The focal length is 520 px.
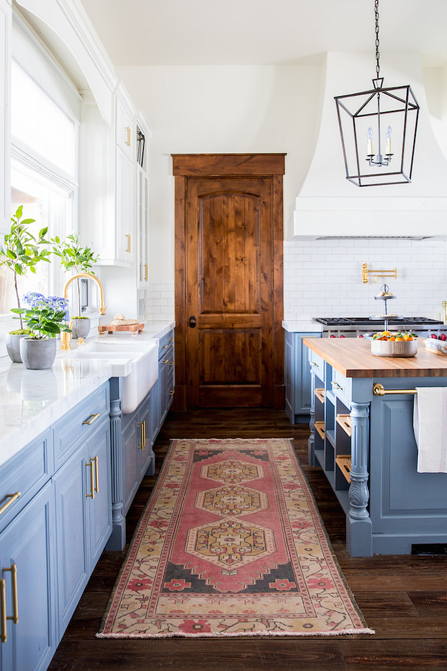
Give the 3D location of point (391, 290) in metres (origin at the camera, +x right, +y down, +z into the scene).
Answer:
(1.77, -0.47, 5.44)

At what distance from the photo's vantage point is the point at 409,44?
478 centimetres

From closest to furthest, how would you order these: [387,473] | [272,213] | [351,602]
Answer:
[351,602] → [387,473] → [272,213]

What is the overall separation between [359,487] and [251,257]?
340 cm

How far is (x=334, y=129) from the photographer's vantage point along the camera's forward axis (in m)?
4.81

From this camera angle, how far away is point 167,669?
172 cm

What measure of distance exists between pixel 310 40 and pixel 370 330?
2.69 meters

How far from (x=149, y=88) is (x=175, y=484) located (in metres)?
4.02

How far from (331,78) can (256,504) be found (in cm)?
394

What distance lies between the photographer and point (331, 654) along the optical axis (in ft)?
5.86

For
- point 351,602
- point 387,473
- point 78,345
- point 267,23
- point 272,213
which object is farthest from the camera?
point 272,213

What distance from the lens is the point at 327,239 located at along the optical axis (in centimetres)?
535

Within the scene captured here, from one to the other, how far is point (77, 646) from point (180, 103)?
4924 mm

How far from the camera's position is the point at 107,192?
3.99 meters

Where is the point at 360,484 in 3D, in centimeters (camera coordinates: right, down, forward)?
(65, 70, 244)

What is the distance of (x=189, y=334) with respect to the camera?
549 centimetres

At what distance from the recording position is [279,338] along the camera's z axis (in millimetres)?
5464

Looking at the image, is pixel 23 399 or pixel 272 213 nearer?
pixel 23 399

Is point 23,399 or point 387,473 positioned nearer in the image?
point 23,399

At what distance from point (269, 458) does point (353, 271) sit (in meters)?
2.44

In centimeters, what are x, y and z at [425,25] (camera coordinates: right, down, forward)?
(172, -264, 441)

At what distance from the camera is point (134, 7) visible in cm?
412

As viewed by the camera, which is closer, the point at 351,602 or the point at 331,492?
the point at 351,602
